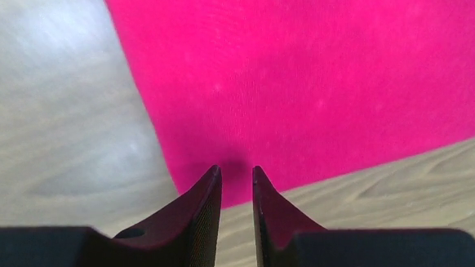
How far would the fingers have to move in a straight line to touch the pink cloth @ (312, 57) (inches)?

3in

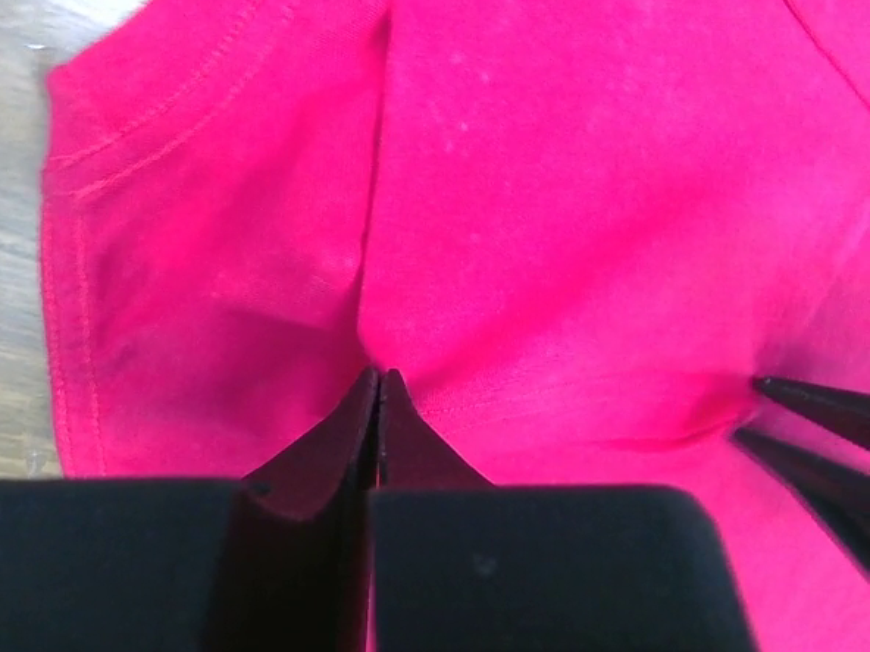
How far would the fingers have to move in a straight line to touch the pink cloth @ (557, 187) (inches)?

3in

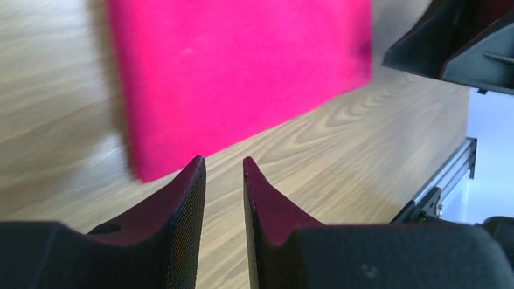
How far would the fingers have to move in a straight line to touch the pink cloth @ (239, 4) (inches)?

4in

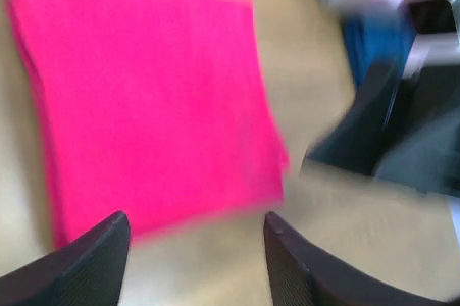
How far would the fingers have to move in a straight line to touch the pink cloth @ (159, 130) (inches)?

7in

